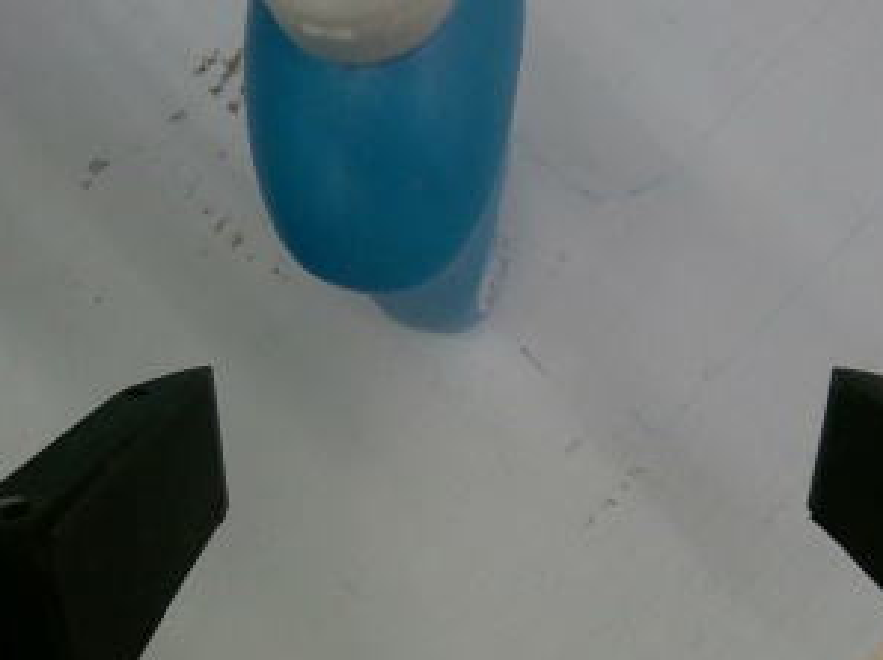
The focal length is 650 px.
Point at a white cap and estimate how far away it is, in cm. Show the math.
Location: (355, 31)
Edge pixels: (286, 32), (432, 32)
Size in pixels = 432 − 286 = 146 px
Real size ≈ 2.3 cm
Depth = focal length × real size ÷ size in pixels = 650 × 2.3 ÷ 146 = 10.2 cm
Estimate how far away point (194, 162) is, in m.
0.289
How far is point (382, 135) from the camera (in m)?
0.111
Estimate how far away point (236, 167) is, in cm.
28.8
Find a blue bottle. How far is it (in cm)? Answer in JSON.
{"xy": [382, 87], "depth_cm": 10.7}
